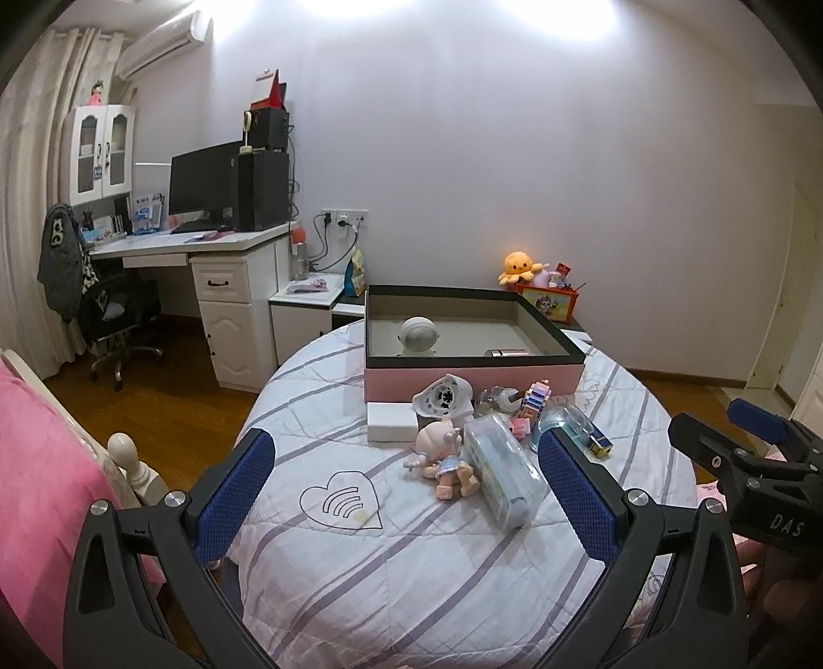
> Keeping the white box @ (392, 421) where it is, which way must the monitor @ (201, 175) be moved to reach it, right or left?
Right
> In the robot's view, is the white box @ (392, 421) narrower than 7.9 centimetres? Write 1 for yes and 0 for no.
1
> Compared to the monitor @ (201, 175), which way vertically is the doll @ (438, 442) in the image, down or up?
Down
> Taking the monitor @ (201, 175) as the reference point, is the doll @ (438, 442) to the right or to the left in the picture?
Right
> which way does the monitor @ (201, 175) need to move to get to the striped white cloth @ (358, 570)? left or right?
Right
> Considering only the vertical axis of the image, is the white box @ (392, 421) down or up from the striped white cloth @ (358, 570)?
Up
